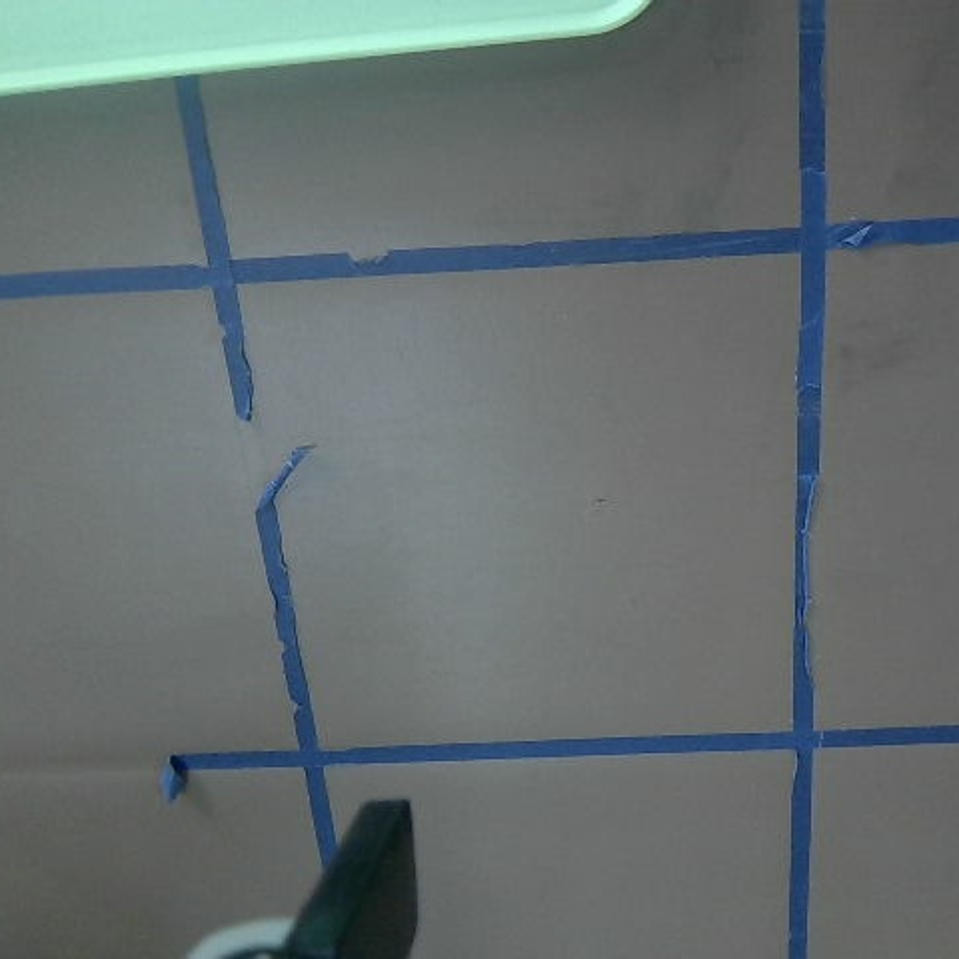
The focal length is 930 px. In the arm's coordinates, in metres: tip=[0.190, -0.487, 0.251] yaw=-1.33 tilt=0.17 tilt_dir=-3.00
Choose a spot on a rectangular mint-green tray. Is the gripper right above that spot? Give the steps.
Rectangular mint-green tray: pixel (38, 44)
Spot straight below the gripper: (661, 459)
Offset right in the picture ≈ -0.237 m
Offset up in the picture ≈ 0.171 m
Picture right, in the arm's axes = (cos(yaw), sin(yaw)) = (cos(-1.33), sin(-1.33)) = (0.238, -0.971)
Picture up, in the arm's axes = (-sin(yaw), cos(yaw)) = (0.971, 0.238)
Move = offset right × picture right + offset up × picture up = -0.237 × (0.238, -0.971) + 0.171 × (0.971, 0.238) = (0.110, 0.271) m
Goal = tip + move = (0.190, -0.487) + (0.110, 0.271) = (0.300, -0.216) m
Length of the move = √(0.110² + 0.271²) = 0.292 m
Lined up (within 0.02 m)? 0.292 ≥ 0.02, so no
